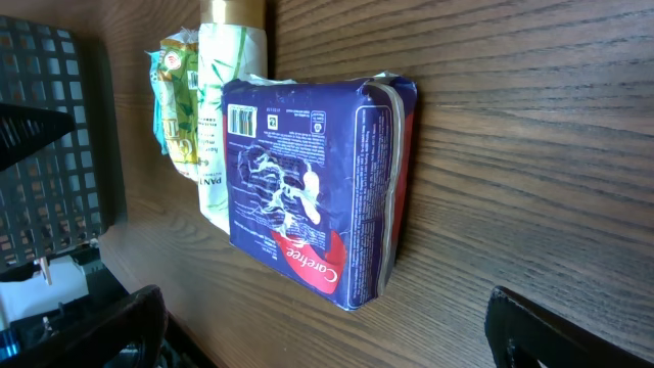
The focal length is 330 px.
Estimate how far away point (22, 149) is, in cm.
28.4
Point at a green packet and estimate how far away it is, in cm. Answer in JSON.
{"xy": [178, 54], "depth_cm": 27.0}
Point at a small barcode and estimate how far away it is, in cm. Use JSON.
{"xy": [241, 113], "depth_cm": 20.8}
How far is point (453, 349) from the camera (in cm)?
20.4
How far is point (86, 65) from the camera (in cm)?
50.6
